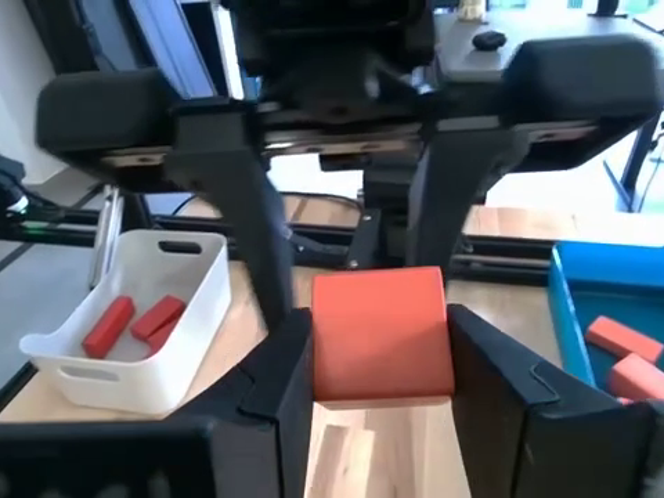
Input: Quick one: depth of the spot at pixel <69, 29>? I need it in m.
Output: 0.471 meters
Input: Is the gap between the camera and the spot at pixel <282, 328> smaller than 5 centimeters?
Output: No
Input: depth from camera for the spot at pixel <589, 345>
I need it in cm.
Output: 46.0 centimeters
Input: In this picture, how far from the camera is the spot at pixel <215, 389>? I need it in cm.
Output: 6.7 centimeters
